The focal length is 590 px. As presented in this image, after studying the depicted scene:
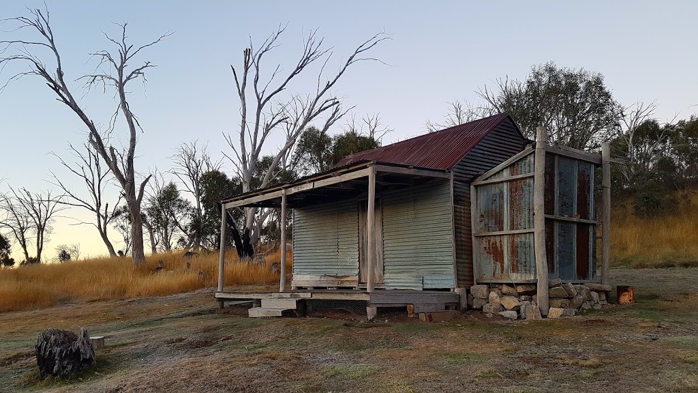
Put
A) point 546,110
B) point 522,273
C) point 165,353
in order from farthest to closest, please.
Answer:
point 546,110
point 522,273
point 165,353

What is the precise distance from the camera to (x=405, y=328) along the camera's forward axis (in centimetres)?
1003

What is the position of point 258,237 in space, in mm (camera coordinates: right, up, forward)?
(-4157, -1853, 26969)

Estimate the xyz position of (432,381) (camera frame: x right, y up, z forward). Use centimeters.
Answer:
(89, -198, 630)

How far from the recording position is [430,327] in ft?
33.4

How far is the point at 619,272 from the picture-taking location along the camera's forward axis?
61.5 ft

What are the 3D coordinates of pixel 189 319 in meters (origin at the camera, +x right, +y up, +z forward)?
(-3.55, -2.74, 13.16)

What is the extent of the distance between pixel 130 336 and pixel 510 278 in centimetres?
720

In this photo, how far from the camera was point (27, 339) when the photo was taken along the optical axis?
1164 centimetres

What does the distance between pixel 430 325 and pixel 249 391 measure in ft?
15.7

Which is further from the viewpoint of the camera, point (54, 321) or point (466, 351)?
point (54, 321)

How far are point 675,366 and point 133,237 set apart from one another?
22.1 metres

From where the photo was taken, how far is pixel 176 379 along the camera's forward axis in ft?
23.0

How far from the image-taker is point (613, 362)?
6828 mm

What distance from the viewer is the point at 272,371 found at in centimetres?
715

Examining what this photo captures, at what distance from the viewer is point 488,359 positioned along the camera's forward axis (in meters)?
7.27

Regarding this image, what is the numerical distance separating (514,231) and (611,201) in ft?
61.8

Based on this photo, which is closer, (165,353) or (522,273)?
(165,353)

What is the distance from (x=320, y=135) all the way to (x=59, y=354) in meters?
25.5

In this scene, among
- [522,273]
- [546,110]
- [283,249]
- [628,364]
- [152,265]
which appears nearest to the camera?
[628,364]

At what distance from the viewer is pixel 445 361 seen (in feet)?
23.9

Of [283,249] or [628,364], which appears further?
[283,249]

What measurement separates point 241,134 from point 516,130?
16067mm
